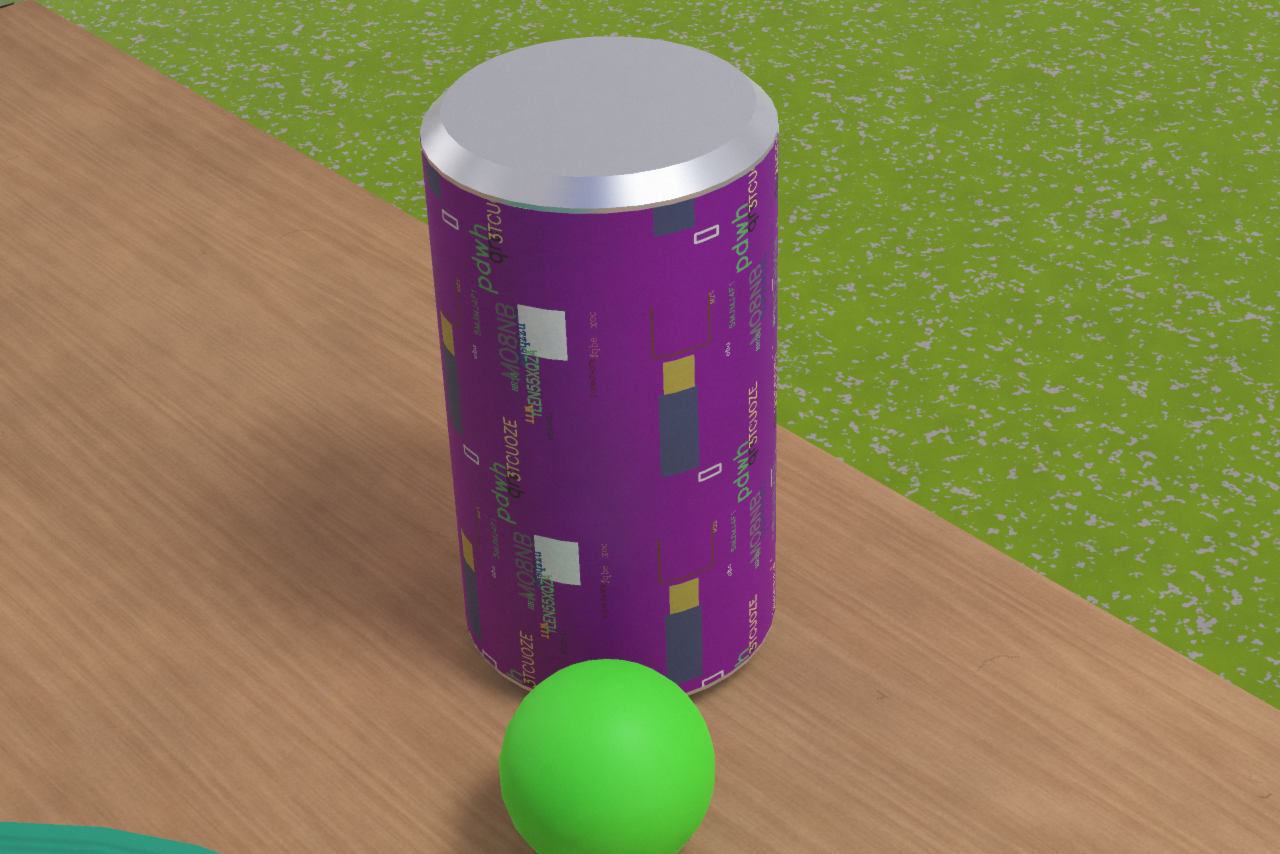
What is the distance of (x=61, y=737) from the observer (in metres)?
0.44

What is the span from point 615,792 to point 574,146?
0.374 ft

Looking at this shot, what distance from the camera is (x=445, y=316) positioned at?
0.41 meters

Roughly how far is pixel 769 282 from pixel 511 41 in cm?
234.4

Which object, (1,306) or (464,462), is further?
(1,306)

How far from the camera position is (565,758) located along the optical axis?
0.38m

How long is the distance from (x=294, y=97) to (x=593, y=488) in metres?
2.25

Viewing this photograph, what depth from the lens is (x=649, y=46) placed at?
42.0 cm

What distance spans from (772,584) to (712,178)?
106 millimetres

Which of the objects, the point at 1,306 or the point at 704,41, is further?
the point at 704,41

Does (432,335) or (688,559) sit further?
(432,335)

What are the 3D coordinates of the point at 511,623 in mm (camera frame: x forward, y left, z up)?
(437, 26, -39)

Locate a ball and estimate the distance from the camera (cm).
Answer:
(607,762), 38.3 cm

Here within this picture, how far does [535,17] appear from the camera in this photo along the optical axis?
9.055 ft

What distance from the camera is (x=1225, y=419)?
77.94 inches

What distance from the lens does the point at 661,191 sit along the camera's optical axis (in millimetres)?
377

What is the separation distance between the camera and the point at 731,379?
40.7cm

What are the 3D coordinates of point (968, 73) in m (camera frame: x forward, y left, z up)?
(2.589, -0.389, 0.419)
